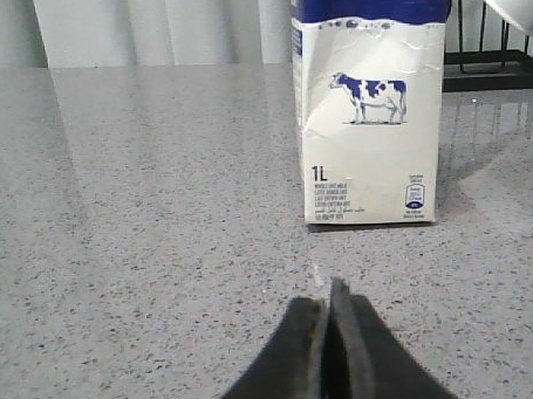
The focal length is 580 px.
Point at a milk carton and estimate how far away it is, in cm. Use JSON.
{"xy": [369, 5], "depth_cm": 27.3}
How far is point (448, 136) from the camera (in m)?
0.46
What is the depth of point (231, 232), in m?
0.33
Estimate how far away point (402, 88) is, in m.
0.29
